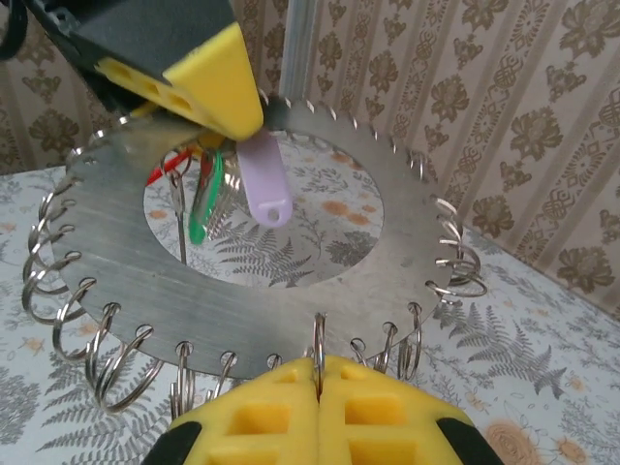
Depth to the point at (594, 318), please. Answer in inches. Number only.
18.3
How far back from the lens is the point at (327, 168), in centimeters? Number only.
68.6
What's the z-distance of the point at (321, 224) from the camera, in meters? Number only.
0.540
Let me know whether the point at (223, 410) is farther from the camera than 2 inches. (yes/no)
Yes.
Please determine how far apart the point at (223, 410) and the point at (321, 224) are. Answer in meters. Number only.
0.476
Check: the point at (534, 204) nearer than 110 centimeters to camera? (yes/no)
Yes.
